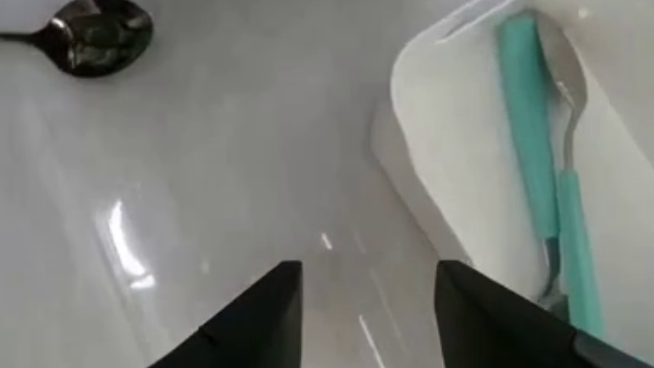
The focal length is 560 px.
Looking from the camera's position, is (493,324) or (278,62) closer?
(493,324)

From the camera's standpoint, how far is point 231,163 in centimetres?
27.0

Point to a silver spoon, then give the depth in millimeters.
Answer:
[576, 94], 273 millimeters

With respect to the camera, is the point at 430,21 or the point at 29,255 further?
the point at 430,21

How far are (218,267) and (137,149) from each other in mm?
67

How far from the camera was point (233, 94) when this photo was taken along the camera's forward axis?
0.272 meters

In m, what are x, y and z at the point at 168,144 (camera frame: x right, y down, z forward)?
(-0.075, -0.019, 0.266)

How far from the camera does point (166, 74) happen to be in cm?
26.9

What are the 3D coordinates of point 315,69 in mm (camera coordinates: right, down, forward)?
(-6, -57, 279)

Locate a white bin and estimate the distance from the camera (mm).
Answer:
(641, 184), 295 mm

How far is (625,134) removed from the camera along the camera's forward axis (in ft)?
0.973

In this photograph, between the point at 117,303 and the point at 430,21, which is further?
the point at 430,21

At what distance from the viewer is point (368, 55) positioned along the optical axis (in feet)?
0.930

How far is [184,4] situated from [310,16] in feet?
0.203

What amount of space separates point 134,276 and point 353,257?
10.4cm

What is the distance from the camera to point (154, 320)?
0.849ft

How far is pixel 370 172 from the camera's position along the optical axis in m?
0.278

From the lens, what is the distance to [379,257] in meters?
0.276

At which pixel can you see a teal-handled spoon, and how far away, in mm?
(540,148), 276 mm

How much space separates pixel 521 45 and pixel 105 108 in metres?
0.205
